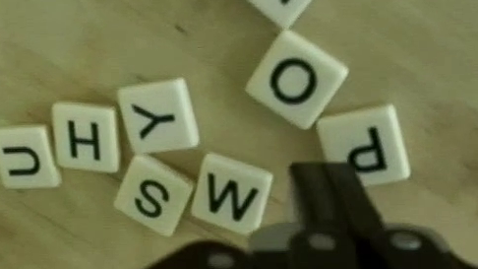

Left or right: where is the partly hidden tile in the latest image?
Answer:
Right.
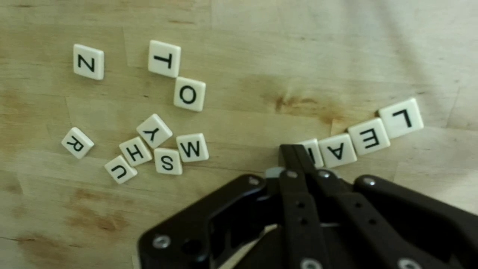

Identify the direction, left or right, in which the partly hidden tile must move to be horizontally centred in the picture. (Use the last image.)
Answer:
Left.
